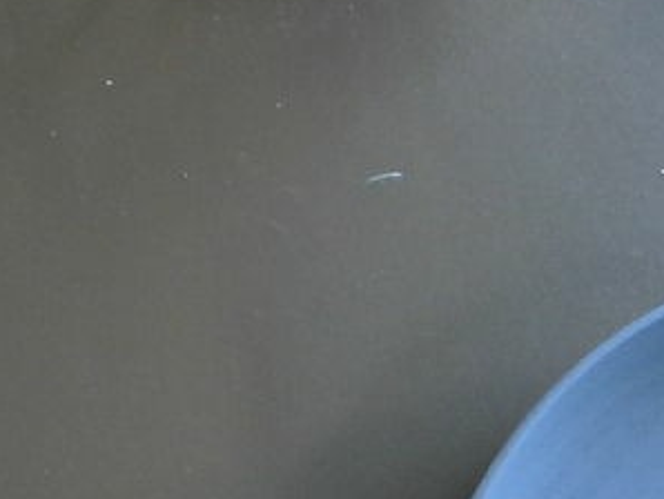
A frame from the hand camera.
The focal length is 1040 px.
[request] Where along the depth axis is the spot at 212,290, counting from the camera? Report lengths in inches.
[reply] That's 9.5 in.
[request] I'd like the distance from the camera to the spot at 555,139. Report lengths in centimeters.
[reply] Looks like 27.1 cm.
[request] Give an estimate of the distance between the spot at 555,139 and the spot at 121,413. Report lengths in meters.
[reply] Close to 0.130 m.
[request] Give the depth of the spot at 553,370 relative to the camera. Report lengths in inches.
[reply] The spot at 553,370 sits about 10.0 in away.
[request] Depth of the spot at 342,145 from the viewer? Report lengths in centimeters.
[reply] 25.8 cm or so.
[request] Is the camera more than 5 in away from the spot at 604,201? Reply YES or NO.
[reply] YES
